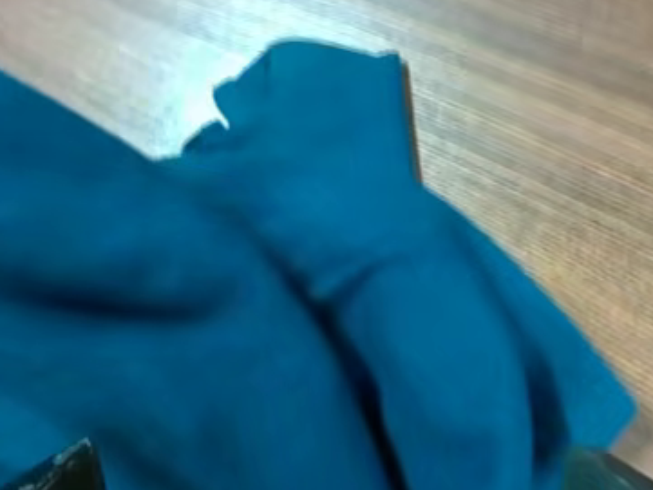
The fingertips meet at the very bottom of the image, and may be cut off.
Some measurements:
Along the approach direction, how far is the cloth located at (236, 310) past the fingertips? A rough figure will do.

0.13 m more.

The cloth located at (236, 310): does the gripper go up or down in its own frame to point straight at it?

It's down.

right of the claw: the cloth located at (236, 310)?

nope

